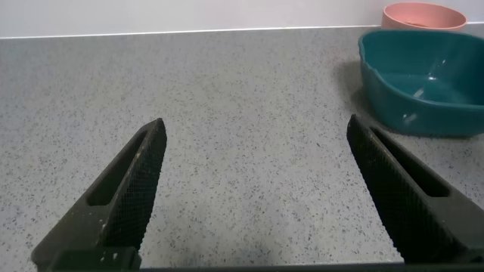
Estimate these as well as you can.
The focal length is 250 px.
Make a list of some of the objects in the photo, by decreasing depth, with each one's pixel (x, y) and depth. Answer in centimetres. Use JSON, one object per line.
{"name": "pink bowl", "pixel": [401, 15], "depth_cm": 53.4}
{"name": "teal plastic container", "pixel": [423, 82], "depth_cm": 42.5}

